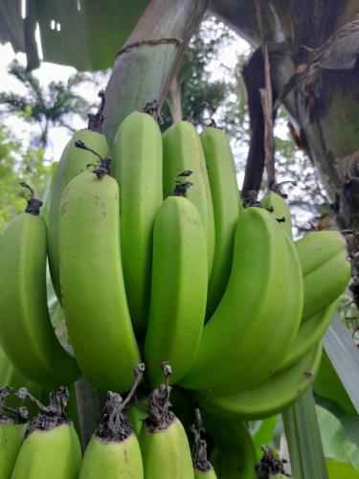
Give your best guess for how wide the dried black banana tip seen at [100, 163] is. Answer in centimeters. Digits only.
1.3
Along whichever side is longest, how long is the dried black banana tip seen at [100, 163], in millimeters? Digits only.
33
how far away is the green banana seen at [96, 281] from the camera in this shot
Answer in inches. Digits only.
18.2
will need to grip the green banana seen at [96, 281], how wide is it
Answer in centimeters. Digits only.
4.1
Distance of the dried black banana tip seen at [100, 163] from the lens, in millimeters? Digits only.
521
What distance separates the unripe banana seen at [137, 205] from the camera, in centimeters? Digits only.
51.2
